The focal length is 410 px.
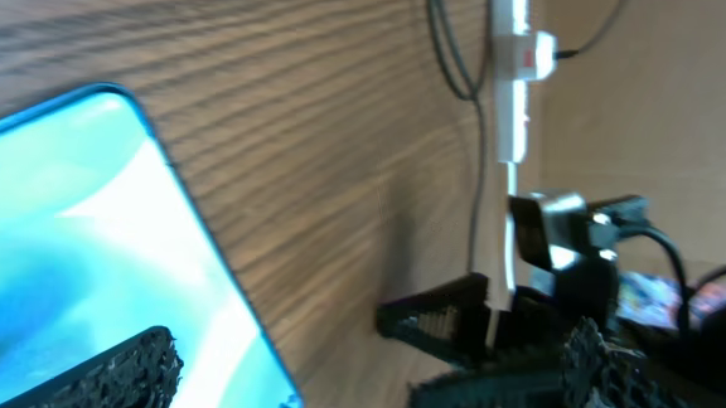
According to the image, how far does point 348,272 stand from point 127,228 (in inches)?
5.20

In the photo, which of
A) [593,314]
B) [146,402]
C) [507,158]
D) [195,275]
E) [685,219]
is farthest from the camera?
[685,219]

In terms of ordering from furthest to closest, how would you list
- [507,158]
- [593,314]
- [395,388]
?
[507,158]
[395,388]
[593,314]

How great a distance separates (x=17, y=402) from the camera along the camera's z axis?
0.063m

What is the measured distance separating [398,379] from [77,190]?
257mm

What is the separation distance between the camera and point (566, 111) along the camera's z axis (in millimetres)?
797

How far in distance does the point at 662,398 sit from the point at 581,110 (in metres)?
0.840

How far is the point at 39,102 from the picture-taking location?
0.100 metres

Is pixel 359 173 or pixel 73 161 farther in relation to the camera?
pixel 359 173

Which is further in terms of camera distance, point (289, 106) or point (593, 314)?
point (593, 314)

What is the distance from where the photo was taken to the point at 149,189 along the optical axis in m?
0.116

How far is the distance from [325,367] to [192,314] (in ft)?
0.341

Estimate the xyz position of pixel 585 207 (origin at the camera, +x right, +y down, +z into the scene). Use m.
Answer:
(0.114, 0.002, 0.205)

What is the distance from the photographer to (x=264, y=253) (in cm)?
17.0

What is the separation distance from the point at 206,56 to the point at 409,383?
0.274 m

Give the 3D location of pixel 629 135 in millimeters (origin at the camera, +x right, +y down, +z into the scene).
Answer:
(505, -130, 752)

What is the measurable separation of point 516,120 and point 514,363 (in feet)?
1.206

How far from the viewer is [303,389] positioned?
0.200m

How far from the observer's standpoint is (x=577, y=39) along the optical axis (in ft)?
2.437

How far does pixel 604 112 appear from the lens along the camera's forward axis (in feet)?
2.495

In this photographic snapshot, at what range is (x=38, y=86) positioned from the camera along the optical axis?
100mm

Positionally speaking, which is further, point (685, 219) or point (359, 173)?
point (685, 219)

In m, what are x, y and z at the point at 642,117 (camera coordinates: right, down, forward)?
(0.516, -0.160, 0.732)
